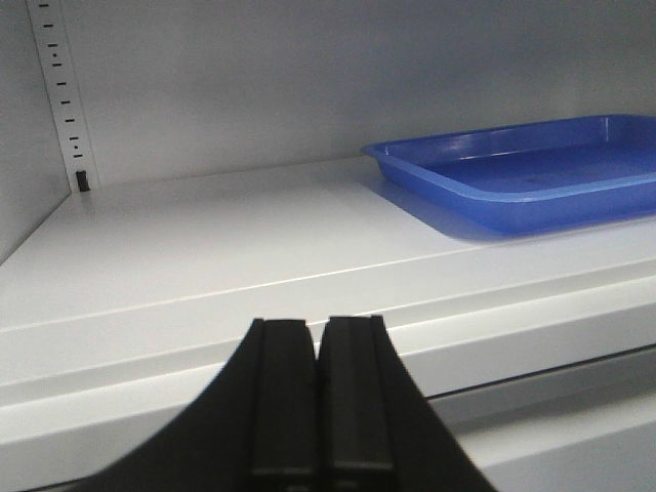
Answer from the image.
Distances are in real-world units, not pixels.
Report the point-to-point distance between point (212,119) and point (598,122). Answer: 443 mm
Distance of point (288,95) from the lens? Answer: 607 mm
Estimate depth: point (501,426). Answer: 252 mm
